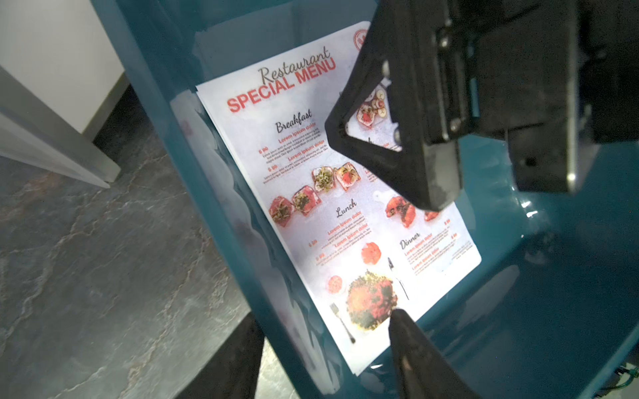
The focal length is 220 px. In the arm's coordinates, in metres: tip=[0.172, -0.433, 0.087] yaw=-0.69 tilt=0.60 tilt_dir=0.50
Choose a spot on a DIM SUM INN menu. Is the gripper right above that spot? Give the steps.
DIM SUM INN menu: at (380, 255)
Spot straight below the gripper: (300, 283)
Gap right in the image ≈ 0.061 m
Gap up in the image ≈ 0.015 m
Image right, in the arm's axes = (cos(yaw), sin(yaw)) = (cos(-0.69), sin(-0.69)) = (0.771, -0.637)
Image up, in the arm's axes = (-sin(yaw), cos(yaw)) = (0.637, 0.771)
Move = gap right × image right + gap up × image up = 0.061 × (0.771, -0.637) + 0.015 × (0.637, 0.771) = (0.057, -0.027) m
Goal = tip + move = (0.172, -0.433) + (0.057, -0.027) = (0.229, -0.460) m
Distance to move = √(0.057² + (-0.027)²) = 0.063 m
Lined up (within 0.02 m)? 0.063 ≥ 0.02, so no
